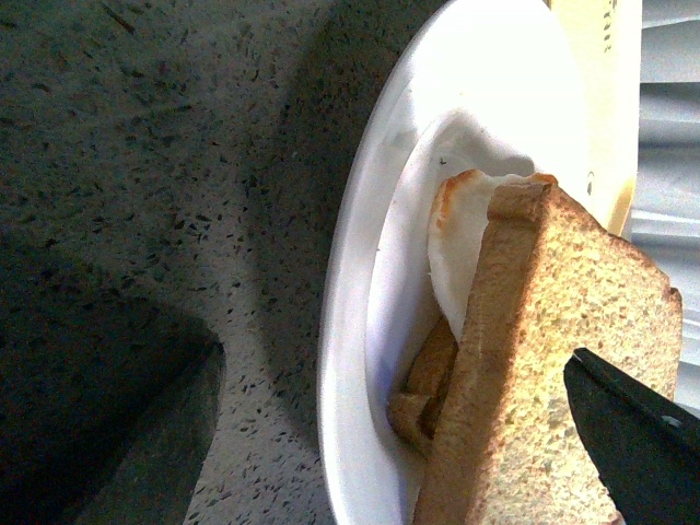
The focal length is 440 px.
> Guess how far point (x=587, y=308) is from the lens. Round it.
Close to 14 centimeters.
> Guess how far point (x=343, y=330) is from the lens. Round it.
Close to 9 centimeters.
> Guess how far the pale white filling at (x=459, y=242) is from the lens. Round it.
Close to 15 centimeters.
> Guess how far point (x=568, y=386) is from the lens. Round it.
Close to 10 centimeters.
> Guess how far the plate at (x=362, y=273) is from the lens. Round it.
Close to 9 centimeters.
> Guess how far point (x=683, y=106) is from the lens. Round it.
Close to 45 centimeters.
